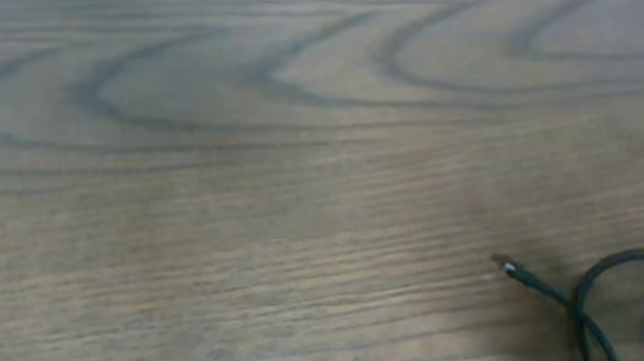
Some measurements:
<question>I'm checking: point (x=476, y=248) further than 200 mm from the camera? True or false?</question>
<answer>True.</answer>
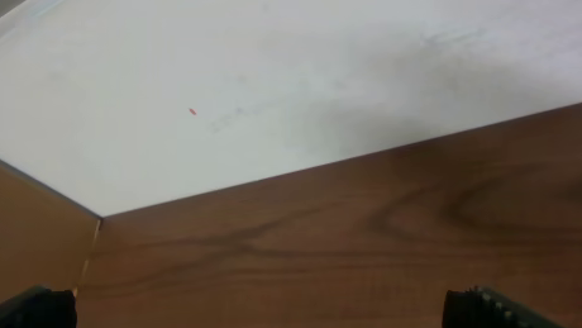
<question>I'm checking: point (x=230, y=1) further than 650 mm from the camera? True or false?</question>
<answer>False.</answer>
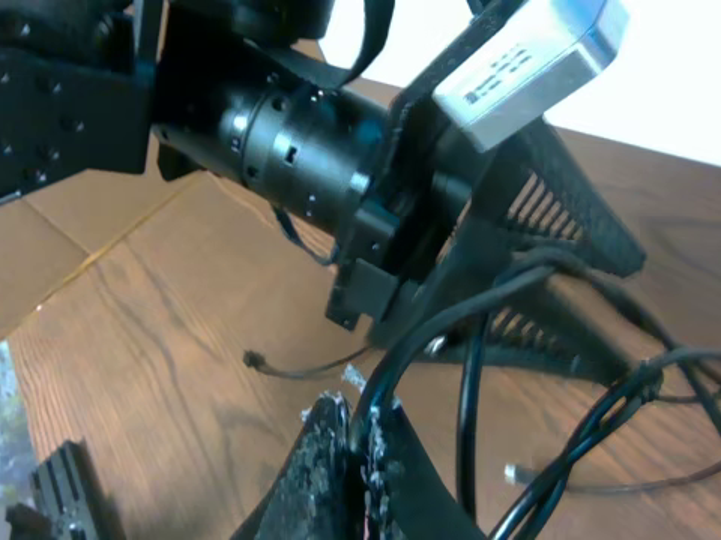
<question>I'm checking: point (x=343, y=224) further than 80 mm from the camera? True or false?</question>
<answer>True.</answer>
